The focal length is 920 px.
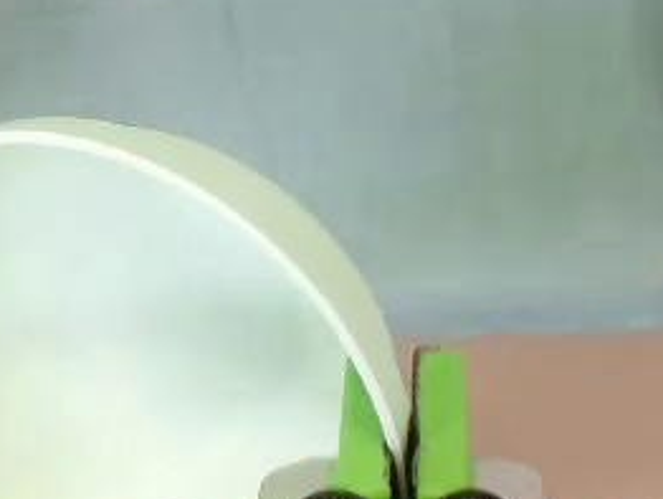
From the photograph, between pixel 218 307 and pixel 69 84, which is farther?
pixel 69 84

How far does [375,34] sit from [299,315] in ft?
0.801

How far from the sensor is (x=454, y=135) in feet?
1.262

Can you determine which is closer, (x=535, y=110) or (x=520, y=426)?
(x=535, y=110)

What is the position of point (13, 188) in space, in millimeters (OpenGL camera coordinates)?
(-57, 10, -159)

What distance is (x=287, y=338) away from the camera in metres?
0.163

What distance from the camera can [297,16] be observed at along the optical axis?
1.264ft

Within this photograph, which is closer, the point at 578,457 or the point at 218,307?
the point at 218,307

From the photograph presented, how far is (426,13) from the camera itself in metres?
0.369

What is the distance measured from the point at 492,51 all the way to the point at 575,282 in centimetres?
10.5

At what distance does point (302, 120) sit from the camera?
0.403 meters

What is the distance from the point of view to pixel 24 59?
430 mm

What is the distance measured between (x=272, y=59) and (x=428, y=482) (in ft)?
0.998

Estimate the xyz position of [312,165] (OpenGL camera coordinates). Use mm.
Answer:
(-9, 37, -407)

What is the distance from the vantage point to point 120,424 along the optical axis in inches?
7.22

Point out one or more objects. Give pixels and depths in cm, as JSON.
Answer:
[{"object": "mint bowl", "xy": [77, 335], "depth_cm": 17.7}]

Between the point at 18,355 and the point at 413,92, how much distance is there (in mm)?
244

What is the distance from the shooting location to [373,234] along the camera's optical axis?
406 mm
